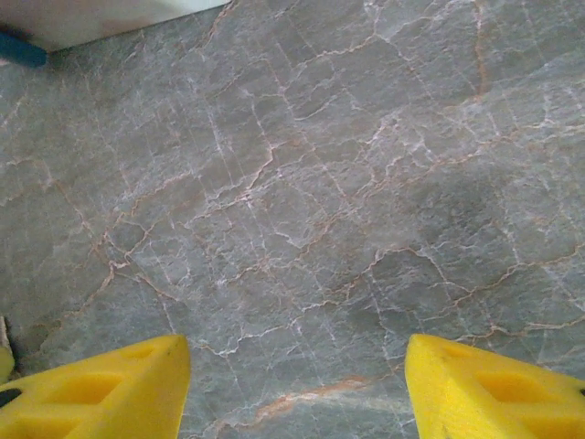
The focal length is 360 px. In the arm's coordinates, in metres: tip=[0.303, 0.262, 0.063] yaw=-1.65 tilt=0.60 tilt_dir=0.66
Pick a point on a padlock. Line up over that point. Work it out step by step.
Padlock: pixel (20, 50)
Going straight down, the gripper lands at: (348, 307)
Offset right in the image ≈ -0.151 m
Offset up in the image ≈ 0.112 m
Image right, in the arm's axes = (cos(yaw), sin(yaw)) = (cos(-1.65), sin(-1.65)) = (-0.079, -0.997)
Image up, in the arm's axes = (-sin(yaw), cos(yaw)) = (0.997, -0.079)
Move = offset right · image right + offset up · image up = -0.151 · (-0.079, -0.997) + 0.112 · (0.997, -0.079) = (0.124, 0.142) m
Goal = tip + move = (0.303, 0.262) + (0.124, 0.142) = (0.427, 0.404) m
Distance to move = √(0.124² + 0.142²) = 0.189 m
Lined up before the move (within 0.02 m)? 0.189 ≥ 0.02, so no
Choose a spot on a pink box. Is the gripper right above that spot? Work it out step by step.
Pink box: pixel (101, 16)
Going straight down, the gripper lands at: (348, 307)
Offset right in the image ≈ -0.108 m
Offset up in the image ≈ 0.124 m
Image right, in the arm's axes = (cos(yaw), sin(yaw)) = (cos(-1.65), sin(-1.65)) = (-0.079, -0.997)
Image up, in the arm's axes = (-sin(yaw), cos(yaw)) = (0.997, -0.079)
Move = offset right · image right + offset up · image up = -0.108 · (-0.079, -0.997) + 0.124 · (0.997, -0.079) = (0.132, 0.098) m
Goal = tip + move = (0.303, 0.262) + (0.132, 0.098) = (0.435, 0.360) m
Distance to move = √(0.132² + 0.098²) = 0.164 m
Lined up (within 0.02 m)? 0.164 ≥ 0.02, so no
